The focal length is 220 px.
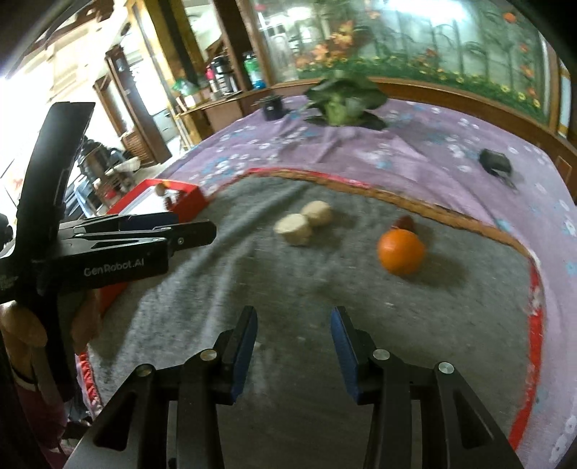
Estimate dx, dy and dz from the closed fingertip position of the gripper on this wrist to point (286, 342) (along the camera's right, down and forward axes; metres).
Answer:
(-0.004, 0.023, 0.017)

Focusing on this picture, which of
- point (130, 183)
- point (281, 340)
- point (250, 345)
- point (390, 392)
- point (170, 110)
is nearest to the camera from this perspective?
point (390, 392)

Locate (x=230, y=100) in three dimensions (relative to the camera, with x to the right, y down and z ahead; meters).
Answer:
(-0.422, -1.098, 1.241)

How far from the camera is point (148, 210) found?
1.077 ft

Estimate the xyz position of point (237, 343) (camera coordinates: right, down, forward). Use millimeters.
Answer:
(-22, 35, 83)

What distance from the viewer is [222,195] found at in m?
0.281

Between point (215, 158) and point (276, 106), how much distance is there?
218 mm

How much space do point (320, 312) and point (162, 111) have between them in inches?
197.40

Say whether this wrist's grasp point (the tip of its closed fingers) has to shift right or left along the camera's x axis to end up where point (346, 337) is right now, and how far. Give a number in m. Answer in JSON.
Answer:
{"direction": "right", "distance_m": 0.022}

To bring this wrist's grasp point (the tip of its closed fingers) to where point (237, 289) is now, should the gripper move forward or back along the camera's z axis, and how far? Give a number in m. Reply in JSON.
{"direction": "forward", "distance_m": 0.053}

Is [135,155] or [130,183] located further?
[135,155]

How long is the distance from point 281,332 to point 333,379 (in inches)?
1.95

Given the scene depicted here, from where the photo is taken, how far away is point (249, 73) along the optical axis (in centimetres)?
112.3

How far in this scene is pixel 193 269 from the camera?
207mm

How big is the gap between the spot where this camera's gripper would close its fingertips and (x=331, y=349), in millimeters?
36

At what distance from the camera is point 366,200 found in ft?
0.686

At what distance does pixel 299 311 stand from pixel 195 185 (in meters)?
0.220

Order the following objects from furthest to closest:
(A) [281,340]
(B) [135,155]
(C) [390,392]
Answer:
1. (B) [135,155]
2. (A) [281,340]
3. (C) [390,392]

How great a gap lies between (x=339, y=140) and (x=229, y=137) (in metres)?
0.302

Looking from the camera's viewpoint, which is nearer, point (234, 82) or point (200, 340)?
point (200, 340)

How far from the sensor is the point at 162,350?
15.9cm

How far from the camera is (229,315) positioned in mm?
167

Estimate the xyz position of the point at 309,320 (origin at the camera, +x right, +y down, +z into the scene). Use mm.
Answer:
(13, 45, 153)

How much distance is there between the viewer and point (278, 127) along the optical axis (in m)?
0.432

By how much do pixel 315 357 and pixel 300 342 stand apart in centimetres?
1.5

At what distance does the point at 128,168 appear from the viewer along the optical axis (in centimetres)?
231.8

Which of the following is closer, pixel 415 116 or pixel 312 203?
pixel 312 203
